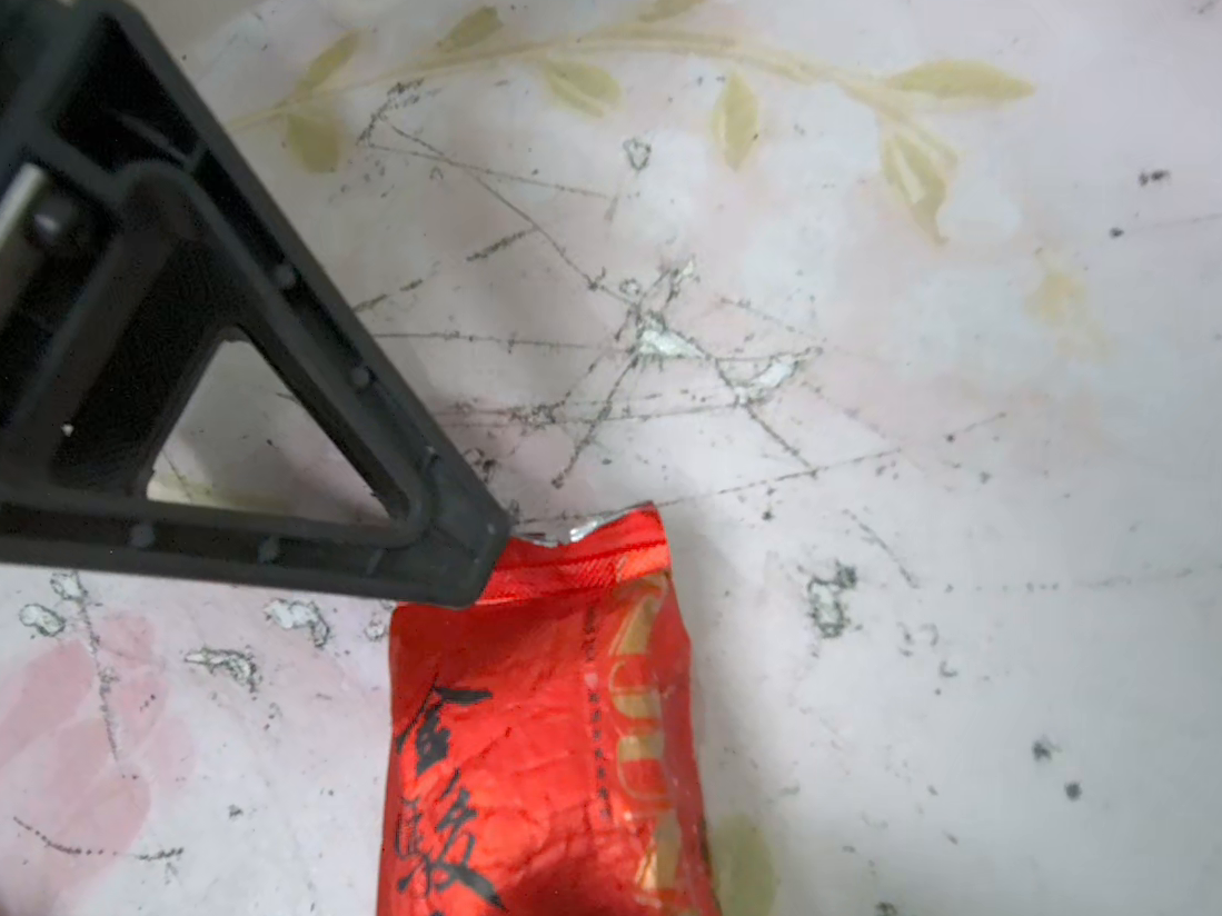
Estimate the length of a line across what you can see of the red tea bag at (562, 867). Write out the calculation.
Real size ≈ 4.9 cm
Edges: (380, 867), (709, 867)
Size in the image = 709 - 380 = 329 px
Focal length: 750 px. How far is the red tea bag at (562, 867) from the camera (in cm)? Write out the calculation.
Distance from the camera = focal length × real size / size in the image = 750 × 4.9 / 329 = 11.2 cm
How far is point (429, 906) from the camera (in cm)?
10.6
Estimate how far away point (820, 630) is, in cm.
13.4
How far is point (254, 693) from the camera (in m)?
0.161
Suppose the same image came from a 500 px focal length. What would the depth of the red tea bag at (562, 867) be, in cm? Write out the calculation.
Distance from the camera = focal length × real size / size in the image = 500 × 4.9 / 329 = 7.4 cm
